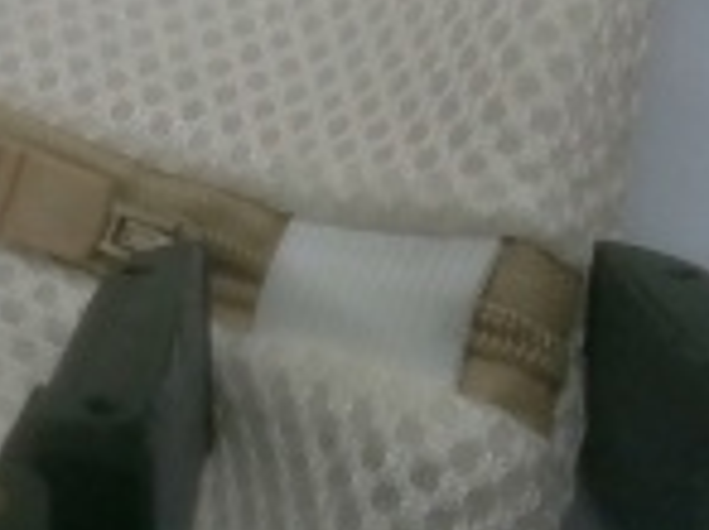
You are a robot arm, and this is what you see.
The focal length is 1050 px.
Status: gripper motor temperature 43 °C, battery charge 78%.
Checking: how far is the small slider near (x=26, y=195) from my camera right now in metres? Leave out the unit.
0.124

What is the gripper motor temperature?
The gripper motor temperature is 43 °C.

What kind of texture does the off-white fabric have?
It is a mesh covered in small, rounded holes.

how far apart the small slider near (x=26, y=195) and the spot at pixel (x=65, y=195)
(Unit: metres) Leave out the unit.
0.005

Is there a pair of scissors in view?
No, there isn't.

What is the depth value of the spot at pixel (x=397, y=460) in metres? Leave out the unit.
0.095

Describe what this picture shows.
A blurry close-up of two dark gripper fingers beside a tan zipper with a white strip across it, on off-white mesh fabric.

